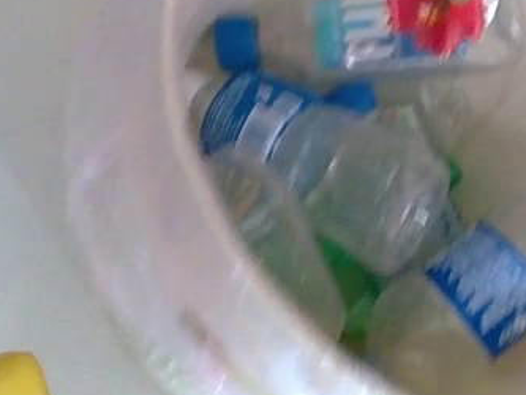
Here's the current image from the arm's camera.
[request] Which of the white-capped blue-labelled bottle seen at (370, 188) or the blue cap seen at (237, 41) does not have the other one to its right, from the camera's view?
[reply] The white-capped blue-labelled bottle.
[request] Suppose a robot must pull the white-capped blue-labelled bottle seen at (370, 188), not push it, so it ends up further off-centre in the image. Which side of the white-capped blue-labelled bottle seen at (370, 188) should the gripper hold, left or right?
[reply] Right.
